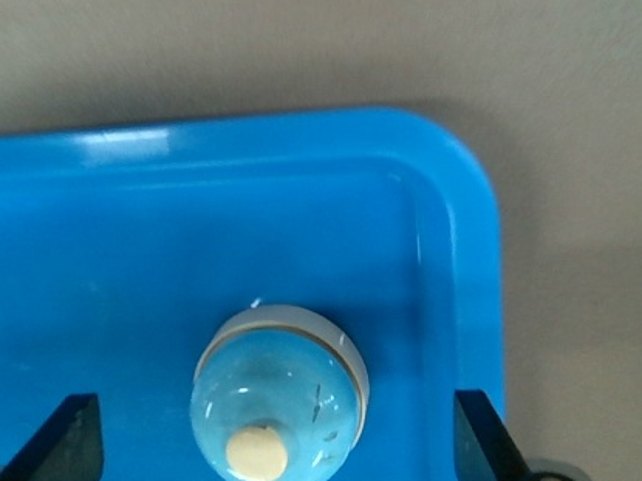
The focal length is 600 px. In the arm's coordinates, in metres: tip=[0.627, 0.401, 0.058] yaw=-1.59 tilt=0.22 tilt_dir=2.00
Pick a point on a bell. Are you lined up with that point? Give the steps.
Bell: at (279, 396)
Going straight down, the gripper lands at: (305, 338)
Error right in the picture ~ -0.006 m
Error up in the picture ~ -0.013 m
Picture right, in the arm's axes = (cos(yaw), sin(yaw)) = (cos(-1.59), sin(-1.59)) = (-0.019, -1.000)
Picture up, in the arm's axes = (-sin(yaw), cos(yaw)) = (1.000, -0.019)
Move = error right * picture right + error up * picture up = -0.006 * (-0.019, -1.000) + (-0.013) * (1.000, -0.019) = (-0.013, 0.006) m
Goal = tip + move = (0.627, 0.401) + (-0.013, 0.006) = (0.614, 0.407) m
Length of the move = sqrt((-0.013)**2 + 0.006**2) = 0.014 m
Lined up (within 0.02 m)? 0.014 < 0.02, so yes
